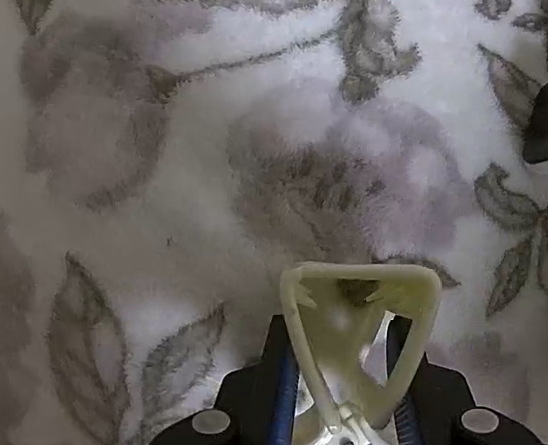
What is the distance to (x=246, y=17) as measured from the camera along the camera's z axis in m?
0.146

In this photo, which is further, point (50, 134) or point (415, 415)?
point (50, 134)

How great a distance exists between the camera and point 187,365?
129 millimetres

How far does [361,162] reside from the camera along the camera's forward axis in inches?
5.65

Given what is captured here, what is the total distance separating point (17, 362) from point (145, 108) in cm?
8.2

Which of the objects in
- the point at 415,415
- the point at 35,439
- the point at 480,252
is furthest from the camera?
the point at 480,252

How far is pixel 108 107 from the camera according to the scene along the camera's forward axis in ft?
0.446

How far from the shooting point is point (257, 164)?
139mm

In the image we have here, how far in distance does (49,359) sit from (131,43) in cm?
9.6

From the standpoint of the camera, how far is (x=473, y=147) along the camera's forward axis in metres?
0.149

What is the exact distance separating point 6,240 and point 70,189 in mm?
25

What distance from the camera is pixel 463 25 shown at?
15.7 cm

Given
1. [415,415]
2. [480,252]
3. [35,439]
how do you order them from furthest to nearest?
[480,252], [35,439], [415,415]

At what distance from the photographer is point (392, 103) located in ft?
0.485

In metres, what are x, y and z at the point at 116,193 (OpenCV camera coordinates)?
(-0.044, -0.008, 0.133)

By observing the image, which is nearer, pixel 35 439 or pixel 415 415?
pixel 415 415

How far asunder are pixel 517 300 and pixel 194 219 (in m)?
0.104

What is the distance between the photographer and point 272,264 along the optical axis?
0.136 metres

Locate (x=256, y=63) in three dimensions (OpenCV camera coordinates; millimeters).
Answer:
(-6, -48, 144)

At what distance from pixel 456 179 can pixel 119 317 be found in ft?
0.359

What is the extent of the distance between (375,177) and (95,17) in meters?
0.102

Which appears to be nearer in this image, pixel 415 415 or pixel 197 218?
pixel 415 415

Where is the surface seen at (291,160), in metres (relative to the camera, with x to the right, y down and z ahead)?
(0.005, -0.018, 0.141)
